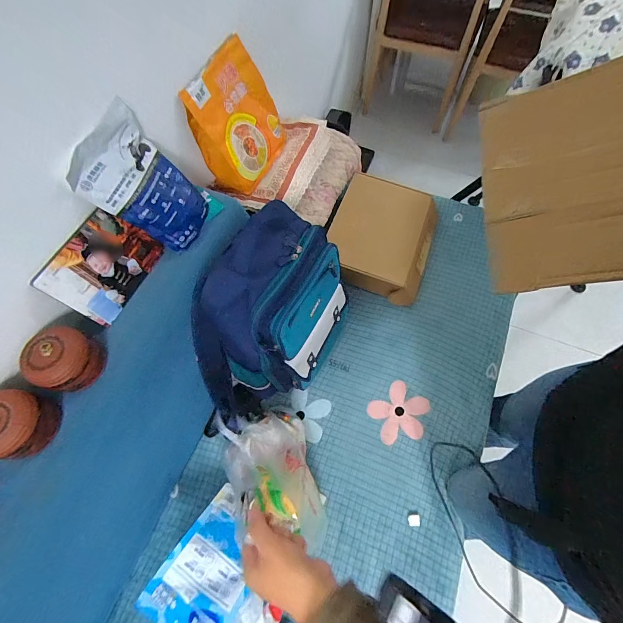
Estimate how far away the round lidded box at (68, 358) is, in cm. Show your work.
Edges: (19, 358), (106, 358)
True size ≈ 15.0 cm
Size in the image = 106 − 19 = 87 px
Focal length ≈ 330 px
Distance = focal length × true size ÷ size in the image = 330 × 15.0 ÷ 87 = 56.9 cm
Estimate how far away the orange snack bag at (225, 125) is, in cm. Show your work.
Edges: (207, 60), (262, 180)
True size ≈ 33.1 cm
Size in the image = √((262 − 207)² + (180 − 60)²) = 132 px
Distance = focal length × true size ÷ size in the image = 330 × 33.1 ÷ 132 = 82.8 cm
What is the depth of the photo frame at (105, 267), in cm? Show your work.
Edges: (128, 223), (67, 306)
True size ≈ 19.4 cm
Size in the image = √((128 − 67)² + (306 − 223)²) = 103 px
Distance = focal length × true size ÷ size in the image = 330 × 19.4 ÷ 103 = 62.2 cm
